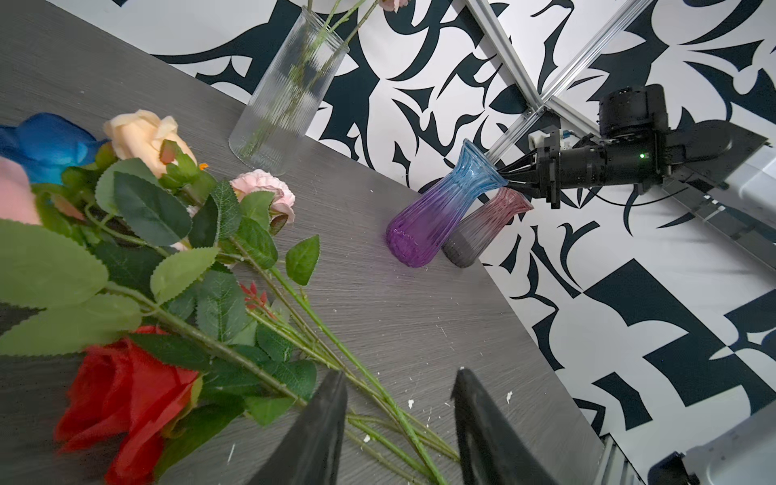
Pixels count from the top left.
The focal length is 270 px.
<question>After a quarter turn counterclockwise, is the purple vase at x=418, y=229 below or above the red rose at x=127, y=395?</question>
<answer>Above.</answer>
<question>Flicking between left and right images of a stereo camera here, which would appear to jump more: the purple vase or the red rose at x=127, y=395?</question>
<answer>The red rose.</answer>
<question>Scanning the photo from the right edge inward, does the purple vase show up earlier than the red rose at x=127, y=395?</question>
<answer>Yes.</answer>
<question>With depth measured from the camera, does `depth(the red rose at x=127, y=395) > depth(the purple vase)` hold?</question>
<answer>No.</answer>
